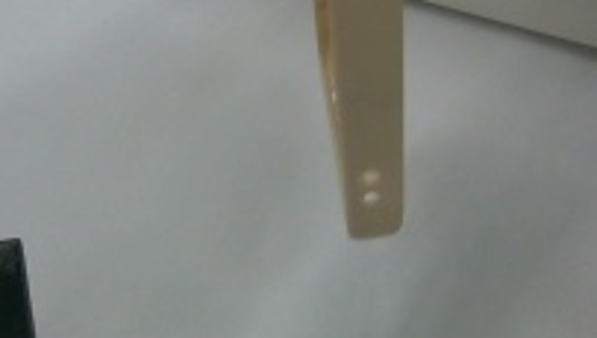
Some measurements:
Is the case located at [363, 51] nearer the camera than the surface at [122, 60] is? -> Yes
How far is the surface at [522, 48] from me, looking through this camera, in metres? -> The camera is 0.297 metres from the surface at [522, 48].
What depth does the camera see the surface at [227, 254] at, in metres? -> 0.221 metres, roughly.
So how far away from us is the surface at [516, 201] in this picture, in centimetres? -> 23.5 centimetres, roughly.
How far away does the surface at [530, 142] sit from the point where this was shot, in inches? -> Its depth is about 10.1 inches.
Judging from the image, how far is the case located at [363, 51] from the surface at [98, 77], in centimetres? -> The distance is about 20.7 centimetres.
